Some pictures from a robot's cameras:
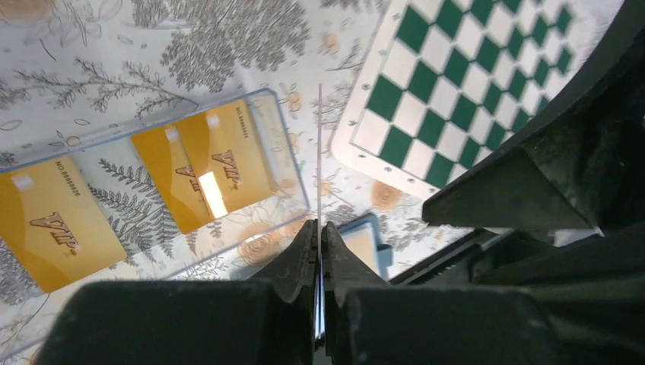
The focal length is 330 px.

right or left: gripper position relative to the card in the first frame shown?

Right.

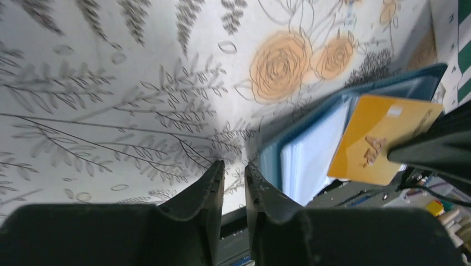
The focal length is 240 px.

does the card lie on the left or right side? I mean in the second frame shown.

Right.

